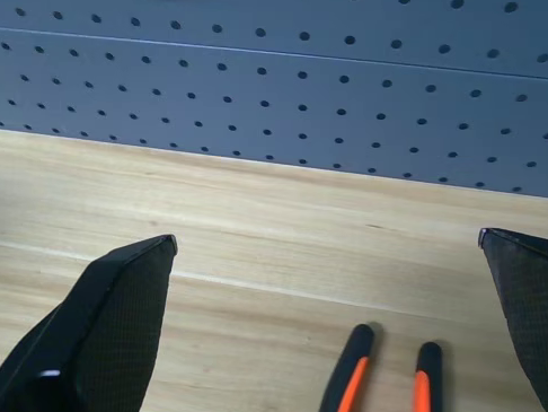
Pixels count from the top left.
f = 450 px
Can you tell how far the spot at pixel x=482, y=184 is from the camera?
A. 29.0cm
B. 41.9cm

A

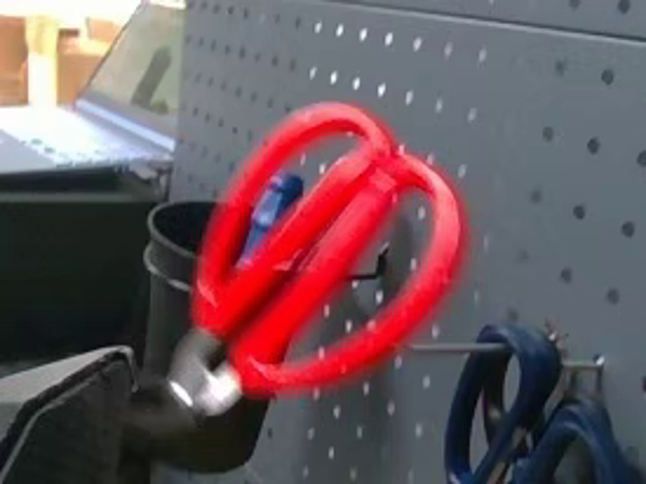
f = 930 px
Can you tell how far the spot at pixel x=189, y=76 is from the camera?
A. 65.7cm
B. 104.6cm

A

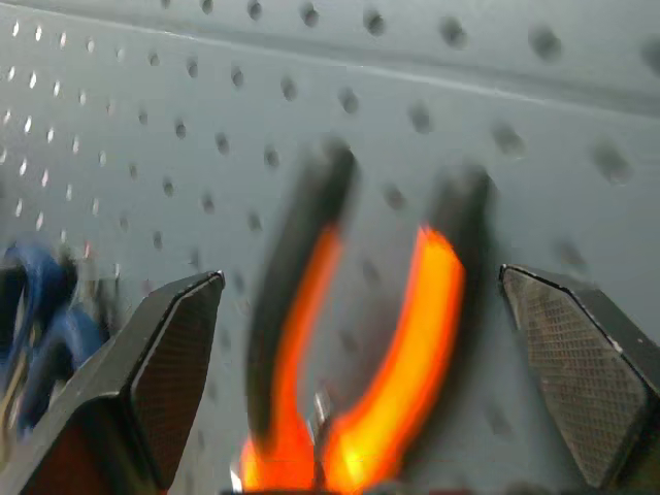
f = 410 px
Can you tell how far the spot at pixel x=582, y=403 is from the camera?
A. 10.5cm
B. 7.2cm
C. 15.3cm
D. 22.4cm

B

